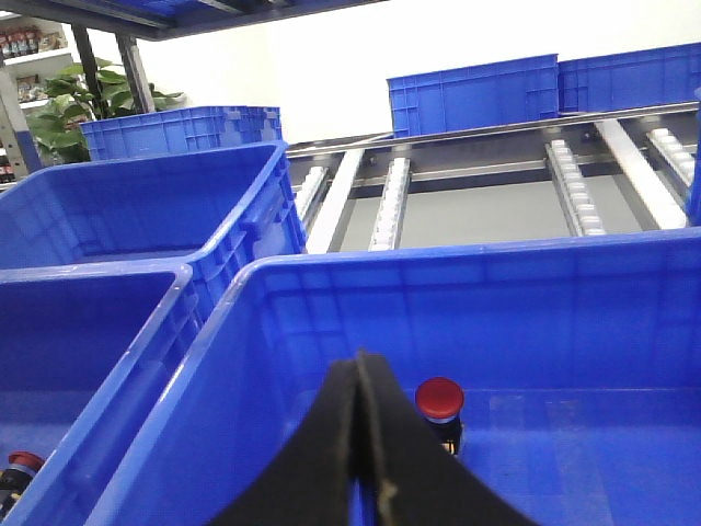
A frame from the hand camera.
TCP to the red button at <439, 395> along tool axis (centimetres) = 26.7
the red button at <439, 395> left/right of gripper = right
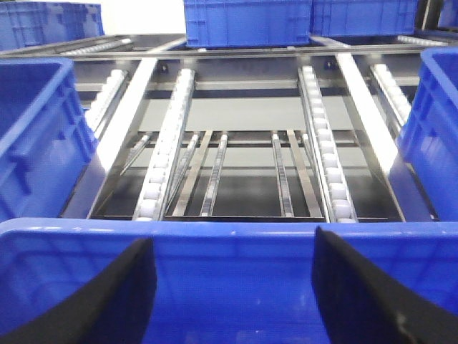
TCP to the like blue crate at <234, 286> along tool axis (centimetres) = 17.9
